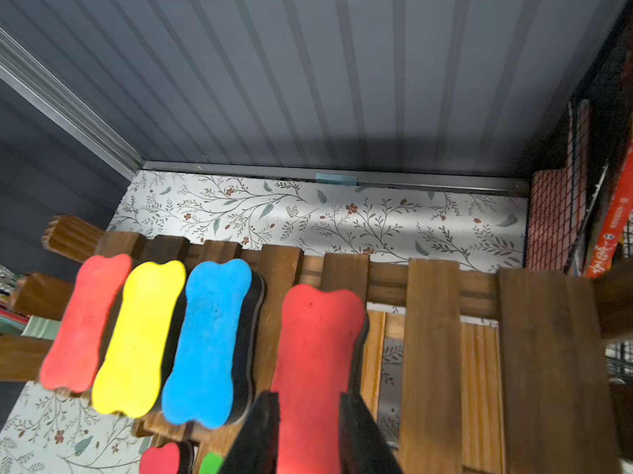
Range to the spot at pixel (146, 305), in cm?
approximately 15.9 centimeters
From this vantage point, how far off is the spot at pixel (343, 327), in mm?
approximately 132 millimeters
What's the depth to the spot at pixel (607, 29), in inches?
approximately 10.2 inches
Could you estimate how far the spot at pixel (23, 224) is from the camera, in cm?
approximately 51.8 centimeters
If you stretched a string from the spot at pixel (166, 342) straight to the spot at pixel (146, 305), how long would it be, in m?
approximately 0.025 meters
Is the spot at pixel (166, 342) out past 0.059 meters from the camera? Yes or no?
yes
